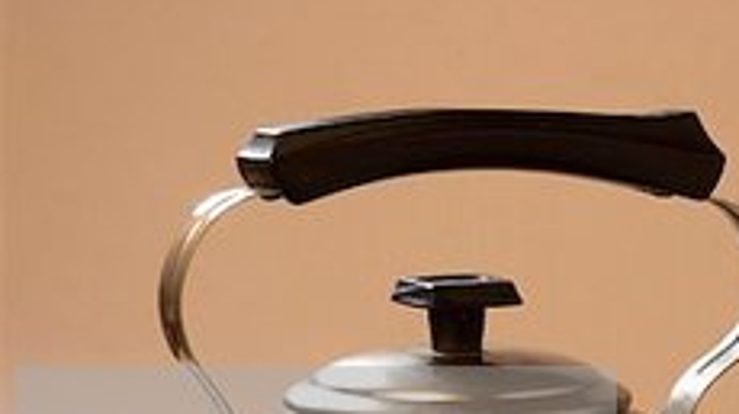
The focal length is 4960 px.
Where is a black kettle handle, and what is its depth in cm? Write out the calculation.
Pixel: (480, 142)
Edge pixels: (242, 155), (718, 149)
Span in the image = sqrt((718 - 242)**2 + (155 - 149)**2) = 476 px
Actual span ~ 14.5 cm
Depth = focal length * actual span / span in the image = 4960 * 14.5 / 476 = 151.1 cm
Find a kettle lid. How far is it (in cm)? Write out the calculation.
Pixel: (457, 377)
Edge pixels: (293, 386), (628, 393)
Span in the image = sqrt((628 - 293)**2 + (393 - 386)**2) = 335 px
Actual span ~ 10.3 cm
Depth = focal length * actual span / span in the image = 4960 * 10.3 / 335 = 152.5 cm
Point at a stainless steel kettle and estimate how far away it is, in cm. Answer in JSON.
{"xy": [470, 380], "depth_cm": 151.7}
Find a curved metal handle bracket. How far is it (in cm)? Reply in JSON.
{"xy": [673, 405], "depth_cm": 157.2}
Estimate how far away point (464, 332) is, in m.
1.536
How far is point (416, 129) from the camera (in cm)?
150.5
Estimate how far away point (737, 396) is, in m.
2.117
